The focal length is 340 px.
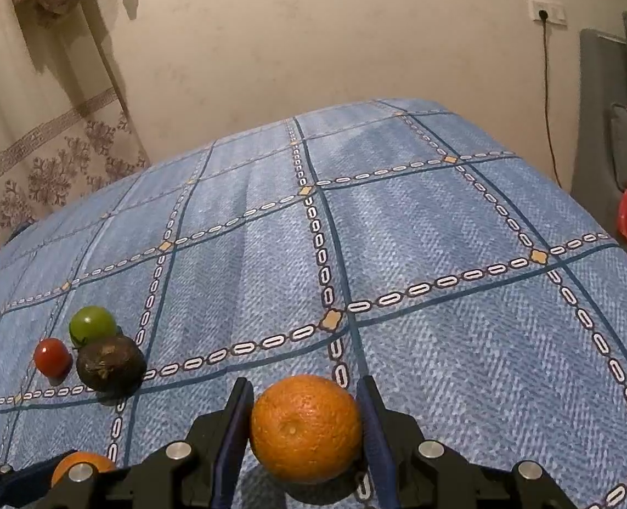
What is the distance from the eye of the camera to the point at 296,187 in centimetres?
27.9

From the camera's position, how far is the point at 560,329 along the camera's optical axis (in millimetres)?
125

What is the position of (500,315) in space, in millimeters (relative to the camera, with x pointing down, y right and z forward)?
(26, 88, 140)

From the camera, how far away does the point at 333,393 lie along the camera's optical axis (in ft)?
0.337

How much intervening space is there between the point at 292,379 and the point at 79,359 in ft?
0.457

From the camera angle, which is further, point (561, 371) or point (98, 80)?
point (98, 80)

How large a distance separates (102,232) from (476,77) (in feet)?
3.909

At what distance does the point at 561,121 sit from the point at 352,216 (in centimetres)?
138.0

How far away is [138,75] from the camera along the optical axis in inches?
36.31

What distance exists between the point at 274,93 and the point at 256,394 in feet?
3.490

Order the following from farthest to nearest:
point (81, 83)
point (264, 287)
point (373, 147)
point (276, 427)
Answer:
point (81, 83) > point (373, 147) > point (264, 287) > point (276, 427)

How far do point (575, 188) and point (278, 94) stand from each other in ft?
4.348

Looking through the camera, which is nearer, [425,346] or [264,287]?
[425,346]

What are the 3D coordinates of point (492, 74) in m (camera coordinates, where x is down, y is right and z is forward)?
(-0.661, 0.628, 0.955)

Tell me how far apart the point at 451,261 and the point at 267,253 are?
11.7 centimetres

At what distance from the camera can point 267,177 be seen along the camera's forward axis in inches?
12.32

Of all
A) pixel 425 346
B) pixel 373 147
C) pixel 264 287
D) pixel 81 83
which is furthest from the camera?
pixel 81 83

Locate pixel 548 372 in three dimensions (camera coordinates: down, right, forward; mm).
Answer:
(46, 101, 111)

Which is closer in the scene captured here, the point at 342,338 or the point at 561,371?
the point at 561,371

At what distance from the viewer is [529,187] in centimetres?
21.8

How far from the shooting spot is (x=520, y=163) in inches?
9.72

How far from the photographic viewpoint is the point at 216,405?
14.5 cm

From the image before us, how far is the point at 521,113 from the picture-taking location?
1030mm
